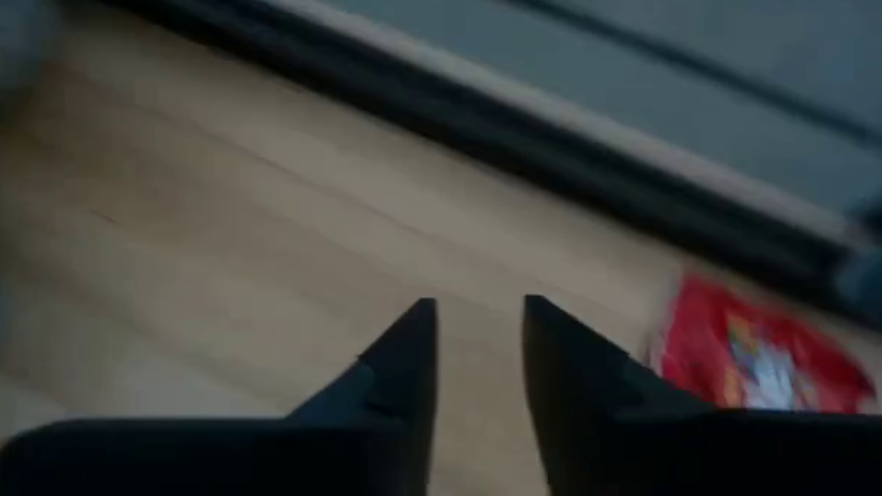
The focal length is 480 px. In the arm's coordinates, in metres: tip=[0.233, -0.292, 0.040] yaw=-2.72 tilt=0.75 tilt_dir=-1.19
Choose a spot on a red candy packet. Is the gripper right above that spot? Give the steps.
Red candy packet: at (734, 351)
Spot straight below the gripper: (449, 351)
Error right in the image ≈ 0.093 m
Error up in the image ≈ 0.000 m
Image right, in the arm's axes = (cos(yaw), sin(yaw)) = (cos(-2.72), sin(-2.72)) = (-0.912, -0.409)
Image up, in the arm's axes = (-sin(yaw), cos(yaw)) = (0.409, -0.912)
Move = error right · image right + error up · image up = 0.093 · (-0.912, -0.409) + 0.000 · (0.409, -0.912) = (-0.085, -0.038) m
Target = tip + move = (0.233, -0.292) + (-0.085, -0.038) = (0.148, -0.330) m
Length of the move = √((-0.085)² + (-0.038)²) = 0.093 m
Lined up (within 0.02 m)? 0.093 ≥ 0.02, so no
